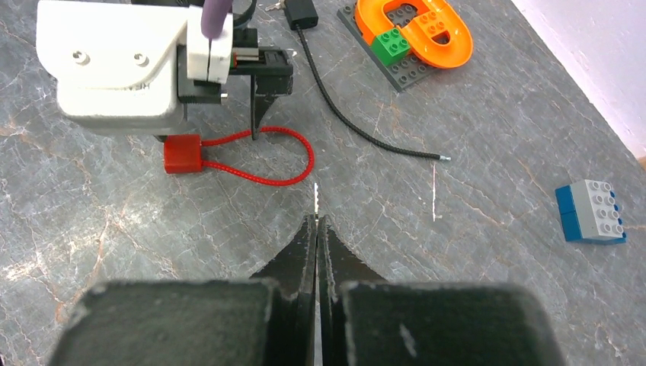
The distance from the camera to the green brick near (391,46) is 36.9 centimetres.
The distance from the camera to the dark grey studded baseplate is 39.1 centimetres.
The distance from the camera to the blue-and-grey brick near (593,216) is 35.2 centimetres.
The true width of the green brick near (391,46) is 3.8 centimetres.
